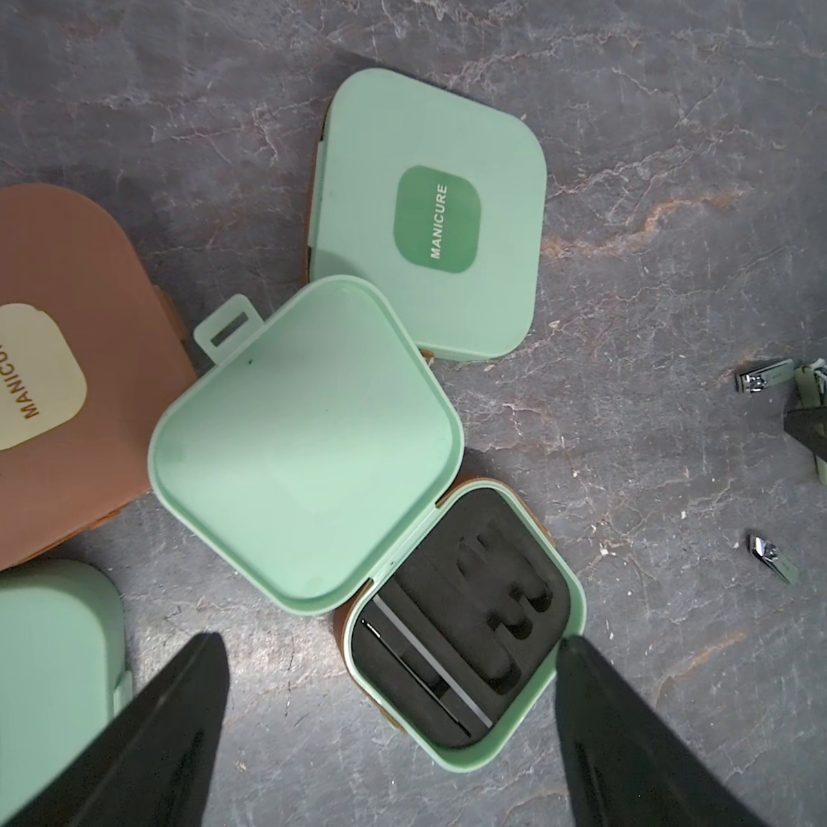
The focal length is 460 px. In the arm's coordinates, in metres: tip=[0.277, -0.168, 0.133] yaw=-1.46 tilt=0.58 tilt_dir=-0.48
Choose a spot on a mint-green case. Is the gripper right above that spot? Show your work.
Mint-green case: pixel (429, 187)
Spot straight below the gripper: (301, 538)
Gap right in the picture ≈ 0.054 m
Gap up in the picture ≈ 0.138 m
Picture right, in the arm's axes = (cos(yaw), sin(yaw)) = (cos(-1.46), sin(-1.46)) = (0.111, -0.994)
Picture up, in the arm's axes = (-sin(yaw), cos(yaw)) = (0.994, 0.111)
Move = gap right × picture right + gap up × picture up = 0.054 × (0.111, -0.994) + 0.138 × (0.994, 0.111) = (0.143, -0.038) m
Target = tip + move = (0.277, -0.168) + (0.143, -0.038) = (0.420, -0.206) m
Length of the move = √(0.143² + (-0.038)²) = 0.148 m
Lined up (within 0.02 m)? 0.148 ≥ 0.02, so no
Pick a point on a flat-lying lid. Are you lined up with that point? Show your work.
Flat-lying lid: pixel (309, 449)
Spot straight below the gripper: (301, 538)
Gap right in the picture ≈ 0.002 m
Gap up in the picture ≈ 0.034 m
Picture right, in the arm's axes = (cos(yaw), sin(yaw)) = (cos(-1.46), sin(-1.46)) = (0.111, -0.994)
Picture up, in the arm's axes = (-sin(yaw), cos(yaw)) = (0.994, 0.111)
Move = gap right × picture right + gap up × picture up = 0.002 × (0.111, -0.994) + 0.034 × (0.994, 0.111) = (0.034, 0.002) m
Target = tip + move = (0.277, -0.168) + (0.034, 0.002) = (0.311, -0.166) m
Length of the move = √(0.034² + 0.002²) = 0.034 m
Lined up (within 0.02 m)? 0.034 ≥ 0.02, so no
